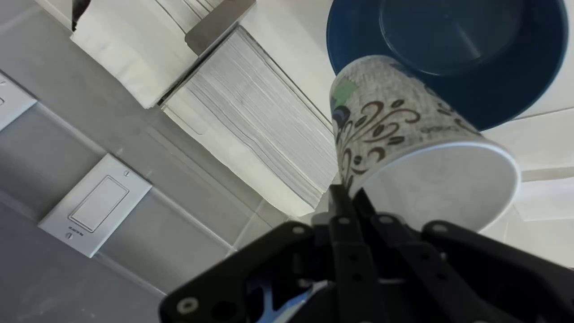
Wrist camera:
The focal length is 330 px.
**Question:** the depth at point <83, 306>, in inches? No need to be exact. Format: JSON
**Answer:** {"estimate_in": 16}

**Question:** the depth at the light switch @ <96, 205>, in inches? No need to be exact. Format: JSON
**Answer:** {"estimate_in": 17}

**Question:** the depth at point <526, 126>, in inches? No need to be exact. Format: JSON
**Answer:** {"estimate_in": 14}

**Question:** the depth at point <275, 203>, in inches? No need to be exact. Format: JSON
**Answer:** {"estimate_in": 19}

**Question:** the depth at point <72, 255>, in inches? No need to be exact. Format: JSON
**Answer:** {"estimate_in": 16}

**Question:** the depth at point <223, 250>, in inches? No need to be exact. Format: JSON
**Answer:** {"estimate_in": 20}

